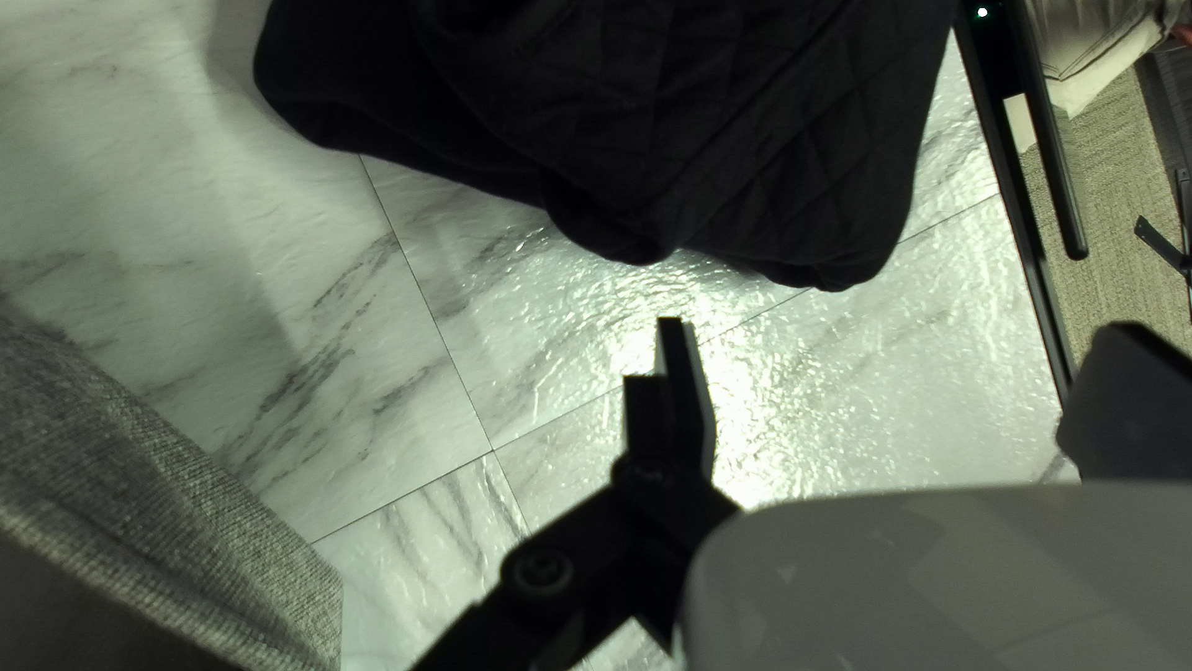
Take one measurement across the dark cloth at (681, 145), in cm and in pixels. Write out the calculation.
Actual size ≈ 21.4 cm
Edges: (321, 145), (918, 145)
Size in the image = 918 − 321 = 597 px
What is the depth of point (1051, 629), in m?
0.062
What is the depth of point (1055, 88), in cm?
90.5
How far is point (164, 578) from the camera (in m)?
0.135
